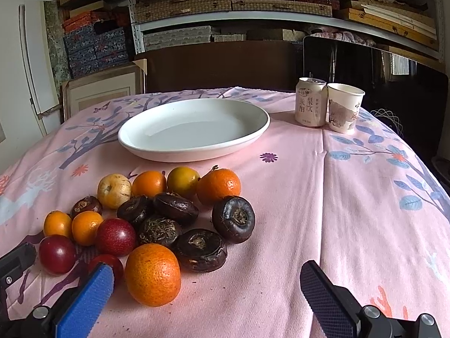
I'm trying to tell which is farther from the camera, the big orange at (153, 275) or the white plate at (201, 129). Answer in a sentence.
Of the big orange at (153, 275) and the white plate at (201, 129), the one sitting further away is the white plate.
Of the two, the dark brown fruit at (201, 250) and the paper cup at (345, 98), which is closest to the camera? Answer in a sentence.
Out of the dark brown fruit at (201, 250) and the paper cup at (345, 98), closest to the camera is the dark brown fruit.
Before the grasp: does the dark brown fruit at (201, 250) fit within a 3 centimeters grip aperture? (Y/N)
N
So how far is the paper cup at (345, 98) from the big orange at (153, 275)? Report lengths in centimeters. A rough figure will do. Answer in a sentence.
The paper cup at (345, 98) and the big orange at (153, 275) are 40 centimeters apart.
